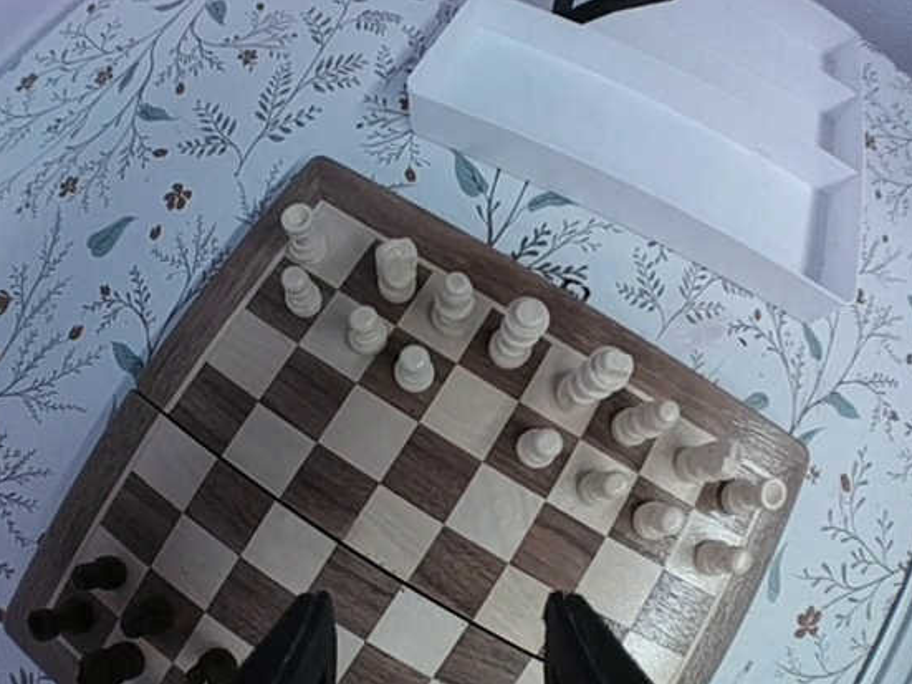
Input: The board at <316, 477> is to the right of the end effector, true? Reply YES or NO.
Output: NO
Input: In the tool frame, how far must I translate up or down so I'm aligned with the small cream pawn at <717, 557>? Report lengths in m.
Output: Down by 0.083 meters
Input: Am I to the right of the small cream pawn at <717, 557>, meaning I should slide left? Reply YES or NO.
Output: NO
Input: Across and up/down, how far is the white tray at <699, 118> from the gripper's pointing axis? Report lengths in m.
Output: Right by 0.162 meters and up by 0.075 meters
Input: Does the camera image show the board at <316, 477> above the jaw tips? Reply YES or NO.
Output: YES
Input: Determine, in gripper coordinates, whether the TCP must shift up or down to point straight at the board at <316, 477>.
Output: Down
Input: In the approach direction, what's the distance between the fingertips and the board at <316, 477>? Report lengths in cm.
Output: ~11.0 centimeters
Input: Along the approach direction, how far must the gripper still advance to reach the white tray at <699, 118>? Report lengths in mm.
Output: ~277 millimeters
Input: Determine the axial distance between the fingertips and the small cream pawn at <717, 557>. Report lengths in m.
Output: ~0.080 meters
